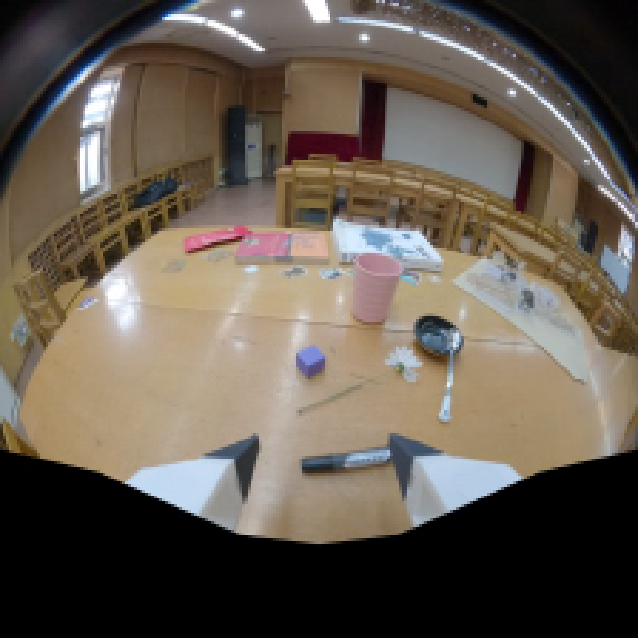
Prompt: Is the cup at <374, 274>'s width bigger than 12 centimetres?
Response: no

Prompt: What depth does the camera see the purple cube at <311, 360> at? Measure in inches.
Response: approximately 13.0 inches

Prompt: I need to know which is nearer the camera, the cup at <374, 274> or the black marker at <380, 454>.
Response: the black marker

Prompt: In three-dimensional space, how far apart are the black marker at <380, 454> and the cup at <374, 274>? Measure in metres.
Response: approximately 0.254 metres

